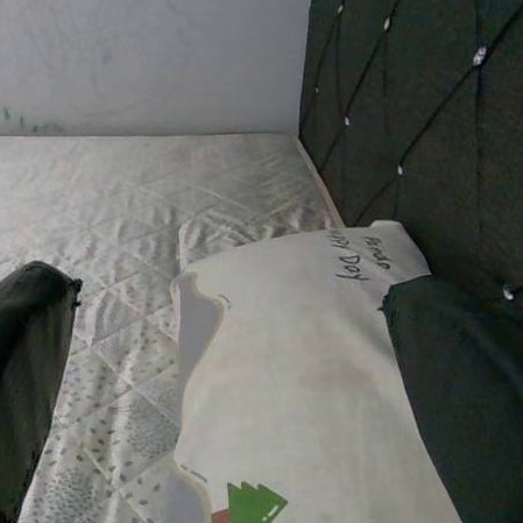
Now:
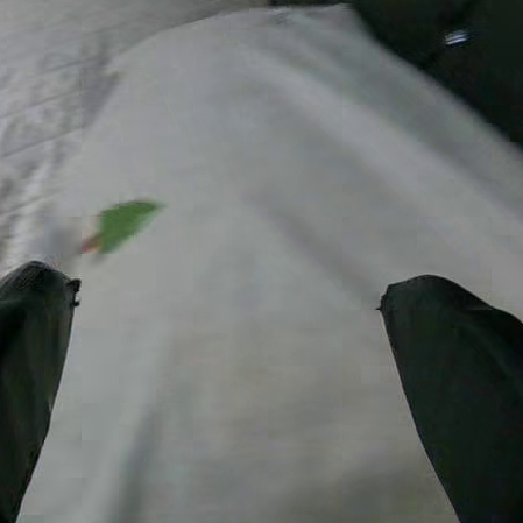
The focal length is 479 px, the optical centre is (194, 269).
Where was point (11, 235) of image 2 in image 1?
[112, 432]
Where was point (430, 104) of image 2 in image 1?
hidden
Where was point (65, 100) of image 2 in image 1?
[146, 275]
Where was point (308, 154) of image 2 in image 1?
[405, 467]
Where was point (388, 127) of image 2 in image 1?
hidden
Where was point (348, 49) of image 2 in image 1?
hidden
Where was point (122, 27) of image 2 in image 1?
[189, 192]
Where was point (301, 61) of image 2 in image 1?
[384, 345]
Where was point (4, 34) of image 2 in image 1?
[86, 197]
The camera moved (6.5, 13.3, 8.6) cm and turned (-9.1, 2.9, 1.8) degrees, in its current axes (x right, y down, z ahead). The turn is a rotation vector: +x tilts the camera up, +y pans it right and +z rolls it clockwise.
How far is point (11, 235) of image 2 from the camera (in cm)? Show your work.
Match in image 1: (112, 432)
Lens distortion: small
Corrected for the turn = (112, 432) rotated by (9.1, -2.9, -1.8) degrees = (94, 355)
Shift in y = 355 - 235 = 120 px
Pixels from centre = 355 - 269 = 86 px
Depth = (focal length · move down - pixels from centre · move ahead) / shift = (479 · 13.3 - 86 · 8.6) / 120 = (6370.7 - 739.6) / 120 = 5631.1 / 120 = 46.9 cm
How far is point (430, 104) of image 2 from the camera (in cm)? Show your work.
Match in image 1: hidden, so can't triangulate
Estimated depth ≈ 28.3 cm
